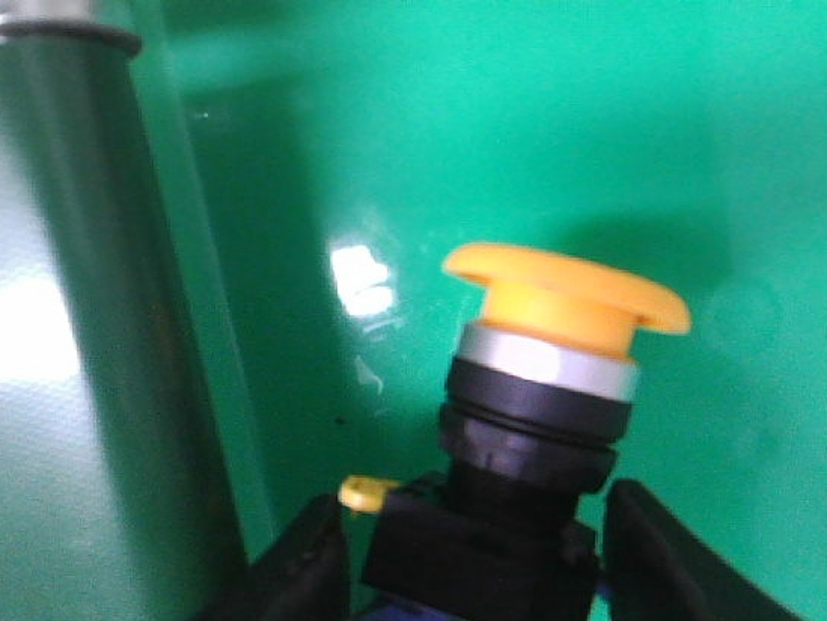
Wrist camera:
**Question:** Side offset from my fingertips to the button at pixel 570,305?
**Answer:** Right 1.2 centimetres.

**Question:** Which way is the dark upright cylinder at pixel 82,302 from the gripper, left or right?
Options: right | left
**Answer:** left

